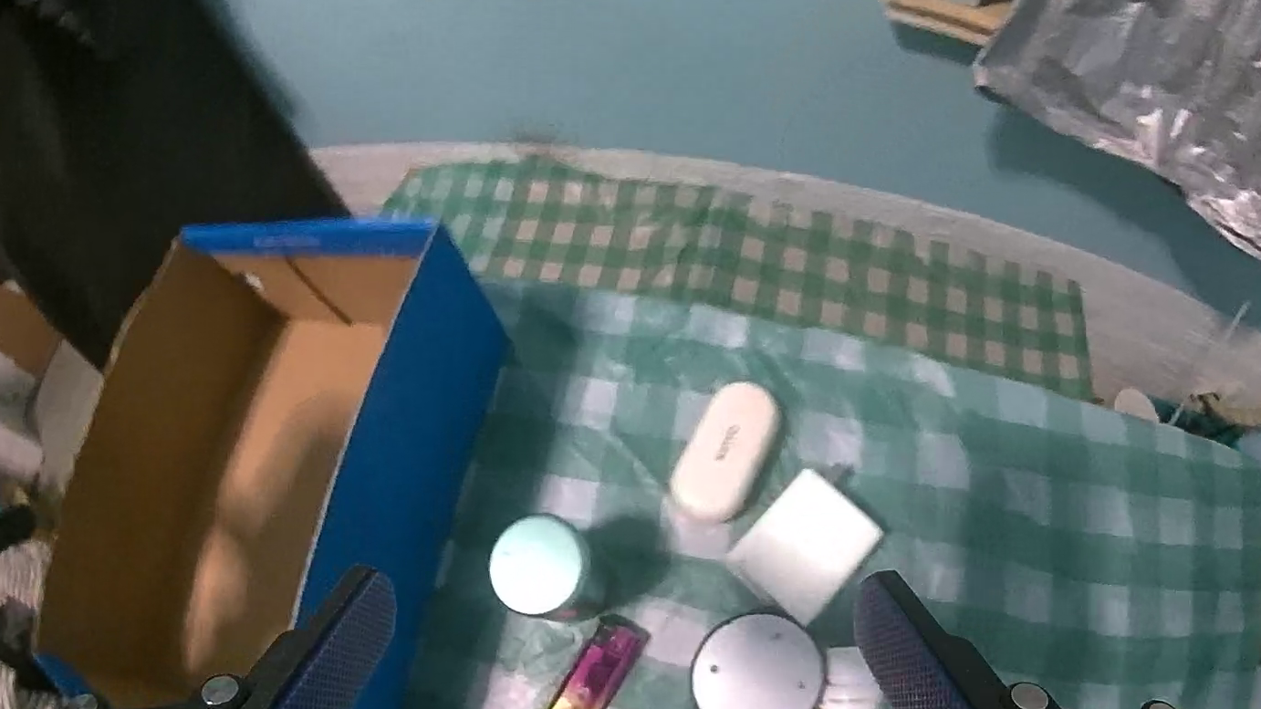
Of the round grey puck and the teal-lidded jar, how many sit further right in the photo than the teal-lidded jar: none or one?
[1] none
[2] one
2

Which of the image's two halves, left or right, should you print if you want the part of the green checked cloth seen at (1054, 539) out of the print?
[1] left
[2] right
1

If you faced the camera, which of your ears, right or left, would be nearer to the green checked cloth seen at (1054, 539)?
[1] left
[2] right
1

